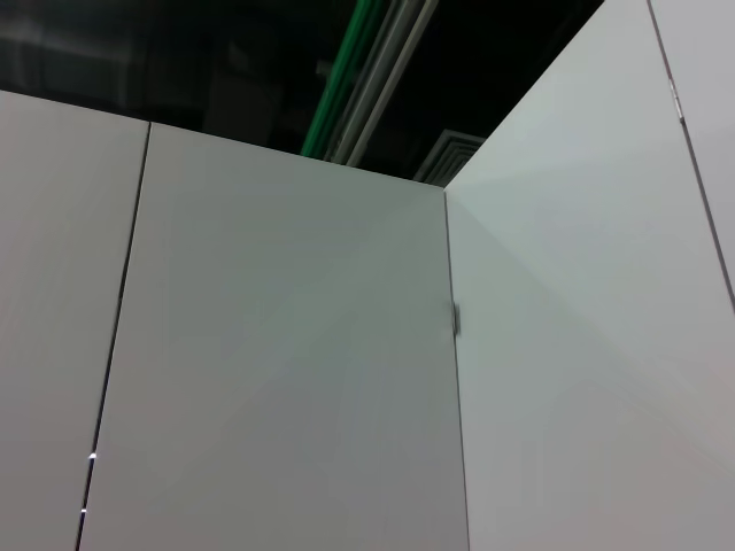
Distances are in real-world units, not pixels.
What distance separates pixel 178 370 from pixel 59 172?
0.872ft

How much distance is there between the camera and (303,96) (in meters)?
2.516

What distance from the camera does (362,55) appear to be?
2074 millimetres

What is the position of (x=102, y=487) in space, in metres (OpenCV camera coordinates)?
(-0.257, 0.199, 0.663)

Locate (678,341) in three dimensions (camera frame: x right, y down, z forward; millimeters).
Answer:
(227, 48, 527)

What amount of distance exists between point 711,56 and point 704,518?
0.340 metres

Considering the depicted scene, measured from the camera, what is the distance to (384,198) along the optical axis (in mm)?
963

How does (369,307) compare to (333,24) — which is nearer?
(369,307)

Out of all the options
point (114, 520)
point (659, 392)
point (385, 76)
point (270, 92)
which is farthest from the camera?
point (270, 92)

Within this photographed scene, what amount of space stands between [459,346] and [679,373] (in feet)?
1.264

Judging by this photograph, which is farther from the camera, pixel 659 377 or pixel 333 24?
pixel 333 24

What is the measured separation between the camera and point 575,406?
0.634 metres

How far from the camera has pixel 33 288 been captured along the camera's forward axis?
0.723m

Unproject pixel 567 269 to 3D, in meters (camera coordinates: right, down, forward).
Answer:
(0.188, -0.008, 0.680)

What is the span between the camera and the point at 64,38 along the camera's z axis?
93.85 inches

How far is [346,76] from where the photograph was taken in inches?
83.47

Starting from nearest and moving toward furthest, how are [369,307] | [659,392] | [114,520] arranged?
[659,392] < [114,520] < [369,307]

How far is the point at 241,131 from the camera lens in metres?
2.654

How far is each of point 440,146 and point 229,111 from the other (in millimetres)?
797

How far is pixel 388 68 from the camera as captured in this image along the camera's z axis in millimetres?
1964

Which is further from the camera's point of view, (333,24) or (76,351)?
(333,24)

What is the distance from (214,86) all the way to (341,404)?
1.971 meters

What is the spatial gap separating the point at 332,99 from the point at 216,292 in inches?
58.61
